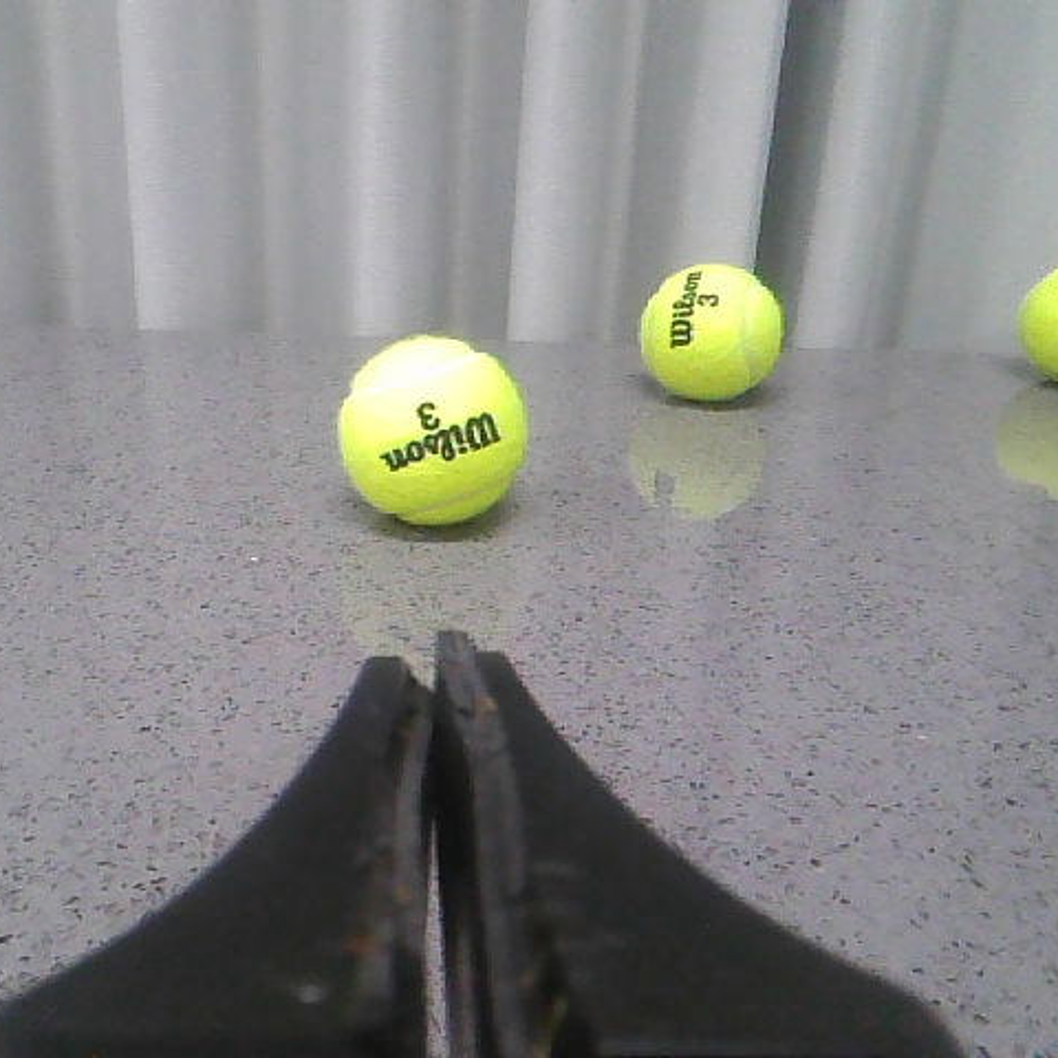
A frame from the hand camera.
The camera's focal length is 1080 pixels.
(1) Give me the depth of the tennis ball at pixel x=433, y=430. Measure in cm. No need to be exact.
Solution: 36 cm
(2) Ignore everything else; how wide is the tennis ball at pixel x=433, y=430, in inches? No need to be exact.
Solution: 3 in
